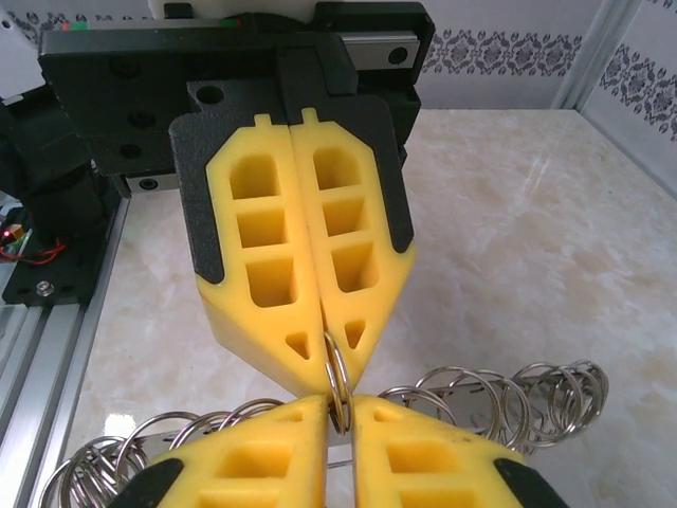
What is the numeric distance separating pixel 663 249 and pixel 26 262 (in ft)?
2.254

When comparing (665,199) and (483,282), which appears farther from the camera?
(665,199)

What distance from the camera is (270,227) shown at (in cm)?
9.6

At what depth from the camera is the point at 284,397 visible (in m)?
0.327

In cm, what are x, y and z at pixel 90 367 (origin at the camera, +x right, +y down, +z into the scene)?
(-19.8, 8.7, 32.8)

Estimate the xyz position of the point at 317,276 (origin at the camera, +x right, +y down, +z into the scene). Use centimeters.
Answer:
(-0.5, 0.4, 9.3)

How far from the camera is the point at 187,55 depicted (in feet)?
0.317

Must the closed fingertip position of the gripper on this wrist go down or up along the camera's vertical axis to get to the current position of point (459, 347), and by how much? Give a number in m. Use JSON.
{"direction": "down", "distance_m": 0.044}

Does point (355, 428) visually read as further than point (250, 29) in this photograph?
No

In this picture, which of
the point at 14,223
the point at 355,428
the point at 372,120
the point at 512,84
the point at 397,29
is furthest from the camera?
the point at 512,84

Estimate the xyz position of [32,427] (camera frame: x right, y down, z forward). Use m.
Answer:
(-0.220, 0.121, 0.295)

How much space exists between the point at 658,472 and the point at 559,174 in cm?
39.8

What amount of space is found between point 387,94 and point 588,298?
1.275 feet

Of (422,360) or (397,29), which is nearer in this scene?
(397,29)

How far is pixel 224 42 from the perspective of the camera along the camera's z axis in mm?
99

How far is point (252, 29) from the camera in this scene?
105 mm

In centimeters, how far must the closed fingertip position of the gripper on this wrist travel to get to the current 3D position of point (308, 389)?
1.0

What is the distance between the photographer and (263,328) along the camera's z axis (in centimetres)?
8.8

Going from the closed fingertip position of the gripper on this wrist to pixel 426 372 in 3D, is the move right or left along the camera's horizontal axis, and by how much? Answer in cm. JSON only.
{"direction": "right", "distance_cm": 7.4}

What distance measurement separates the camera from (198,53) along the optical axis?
0.318ft

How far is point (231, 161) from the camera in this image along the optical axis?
0.302 feet

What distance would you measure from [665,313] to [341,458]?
1.198 feet

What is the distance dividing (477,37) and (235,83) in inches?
27.79

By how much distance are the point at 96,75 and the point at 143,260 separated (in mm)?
347

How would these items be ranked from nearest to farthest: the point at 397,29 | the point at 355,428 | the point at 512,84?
the point at 355,428, the point at 397,29, the point at 512,84

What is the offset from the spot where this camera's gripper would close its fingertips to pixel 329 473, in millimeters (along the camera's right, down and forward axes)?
(-7, 117, 199)

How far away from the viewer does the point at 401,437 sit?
0.234 feet
